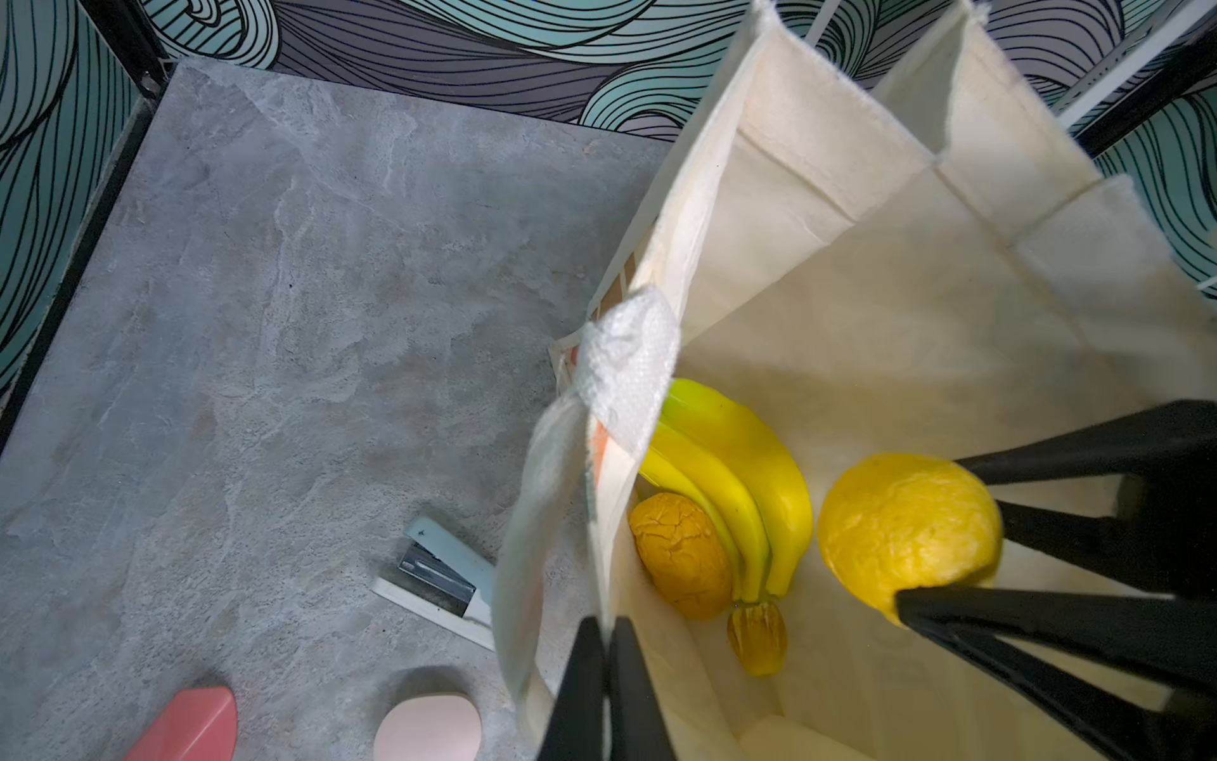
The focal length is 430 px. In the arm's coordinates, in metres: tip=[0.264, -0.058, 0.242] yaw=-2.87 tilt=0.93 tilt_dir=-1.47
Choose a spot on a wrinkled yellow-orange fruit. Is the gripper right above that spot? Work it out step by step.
Wrinkled yellow-orange fruit: pixel (682, 553)
Going straight down, the gripper lands at: (519, 619)
Gap right in the picture ≈ 0.103 m
Gap up in the picture ≈ 0.037 m
Picture right, in the arm's axes = (cos(yaw), sin(yaw)) = (cos(-2.87), sin(-2.87)) = (-0.963, -0.268)
Picture up, in the arm's axes = (-sin(yaw), cos(yaw)) = (0.268, -0.963)
Move = gap right * picture right + gap up * picture up = 0.103 * (-0.963, -0.268) + 0.037 * (0.268, -0.963) = (-0.089, -0.063) m
Goal = tip + move = (0.264, -0.058) + (-0.089, -0.063) = (0.175, -0.121) m
Length of the move = sqrt((-0.089)^2 + (-0.063)^2) = 0.109 m
Lined up (within 0.02 m)? 0.109 >= 0.02, so no
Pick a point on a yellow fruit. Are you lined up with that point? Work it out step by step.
Yellow fruit: pixel (910, 519)
Going straight down, the gripper lands at: (519, 619)
Gap right in the picture ≈ 0.114 m
Gap up in the picture ≈ 0.029 m
Picture right, in the arm's axes = (cos(yaw), sin(yaw)) = (cos(-2.87), sin(-2.87)) = (-0.963, -0.268)
Picture up, in the arm's axes = (-sin(yaw), cos(yaw)) = (0.268, -0.963)
Move = gap right * picture right + gap up * picture up = 0.114 * (-0.963, -0.268) + 0.029 * (0.268, -0.963) = (-0.102, -0.058) m
Goal = tip + move = (0.264, -0.058) + (-0.102, -0.058) = (0.162, -0.116) m
Length of the move = sqrt((-0.102)^2 + (-0.058)^2) = 0.117 m
Lined up (within 0.02 m)? 0.117 >= 0.02, so no
